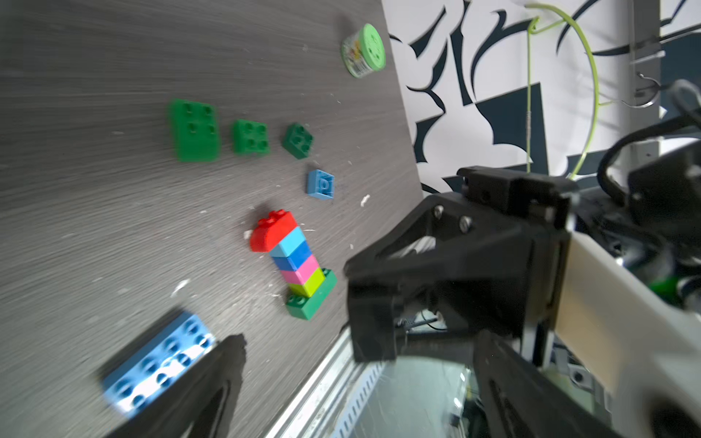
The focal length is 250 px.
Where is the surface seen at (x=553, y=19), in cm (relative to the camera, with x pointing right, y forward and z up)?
(40.5, 50.3, 37.0)

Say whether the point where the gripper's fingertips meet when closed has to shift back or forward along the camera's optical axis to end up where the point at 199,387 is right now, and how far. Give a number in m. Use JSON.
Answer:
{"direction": "back", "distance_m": 0.018}

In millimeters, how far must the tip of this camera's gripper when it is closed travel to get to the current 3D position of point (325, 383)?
311

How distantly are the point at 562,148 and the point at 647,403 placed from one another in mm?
641

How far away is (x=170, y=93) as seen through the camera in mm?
223

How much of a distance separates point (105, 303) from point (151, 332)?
3.9cm

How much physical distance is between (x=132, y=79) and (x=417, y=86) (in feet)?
2.063

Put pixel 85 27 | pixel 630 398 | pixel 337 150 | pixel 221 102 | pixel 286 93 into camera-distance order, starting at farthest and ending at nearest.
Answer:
pixel 337 150 > pixel 286 93 > pixel 221 102 > pixel 85 27 > pixel 630 398

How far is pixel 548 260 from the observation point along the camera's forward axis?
4.22 inches

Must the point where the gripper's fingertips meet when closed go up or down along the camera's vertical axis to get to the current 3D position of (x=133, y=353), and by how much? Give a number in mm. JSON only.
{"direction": "down", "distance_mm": 52}

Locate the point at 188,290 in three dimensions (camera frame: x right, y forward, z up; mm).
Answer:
(-152, 222, -68)

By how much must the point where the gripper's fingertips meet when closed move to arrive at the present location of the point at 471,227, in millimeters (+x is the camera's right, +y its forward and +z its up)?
(55, 23, 43)

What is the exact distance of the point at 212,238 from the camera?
0.793 feet

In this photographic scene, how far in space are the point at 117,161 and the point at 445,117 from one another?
672mm

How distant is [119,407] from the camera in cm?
16.8

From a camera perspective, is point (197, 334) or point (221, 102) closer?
point (197, 334)

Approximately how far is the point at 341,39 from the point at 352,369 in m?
0.534

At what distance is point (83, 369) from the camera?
0.168 metres

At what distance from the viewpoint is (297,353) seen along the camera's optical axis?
12.34 inches

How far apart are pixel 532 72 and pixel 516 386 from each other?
0.681 m

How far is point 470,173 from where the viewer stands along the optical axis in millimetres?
146

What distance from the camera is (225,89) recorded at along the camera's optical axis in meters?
0.264

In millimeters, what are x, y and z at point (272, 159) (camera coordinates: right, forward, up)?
(-105, 306, 60)

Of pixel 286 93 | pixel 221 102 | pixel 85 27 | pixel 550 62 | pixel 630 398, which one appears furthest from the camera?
pixel 550 62

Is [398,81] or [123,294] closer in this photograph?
[123,294]

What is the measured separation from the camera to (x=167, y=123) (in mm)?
219

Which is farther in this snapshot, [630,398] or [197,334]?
[197,334]
